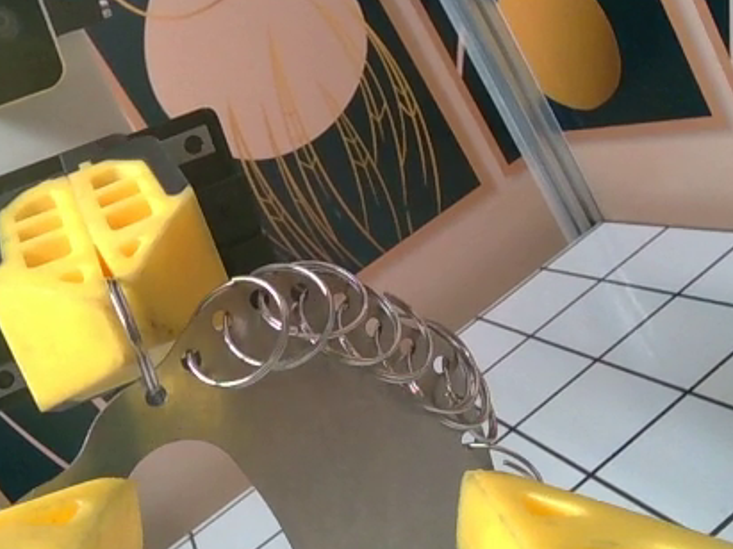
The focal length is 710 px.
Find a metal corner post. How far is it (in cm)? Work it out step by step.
Location: (468, 2)
Opposite edges: (457, 27), (496, 6)
Apparent size = √((496 − 457)² + (27 − 6)²) = 44 px
Actual size ≈ 5.0 cm
Depth = focal length × actual size / apparent size = 710 × 5.0 / 44 = 80.7 cm
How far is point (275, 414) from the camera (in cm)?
13.4
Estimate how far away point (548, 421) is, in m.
0.589
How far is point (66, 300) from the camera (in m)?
0.136
